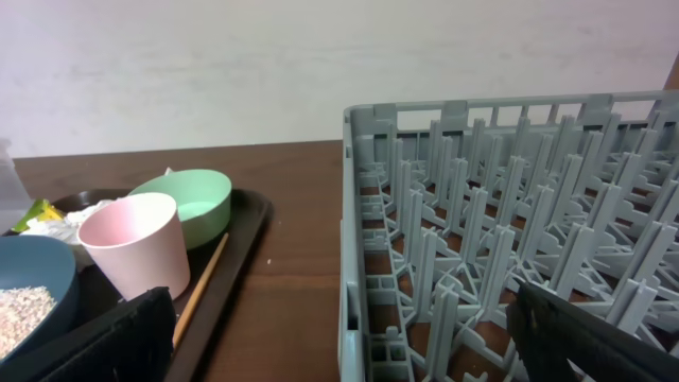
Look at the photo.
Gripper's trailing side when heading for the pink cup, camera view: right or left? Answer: right
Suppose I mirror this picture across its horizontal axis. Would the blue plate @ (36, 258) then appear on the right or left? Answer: left
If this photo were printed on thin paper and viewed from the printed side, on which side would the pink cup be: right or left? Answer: left
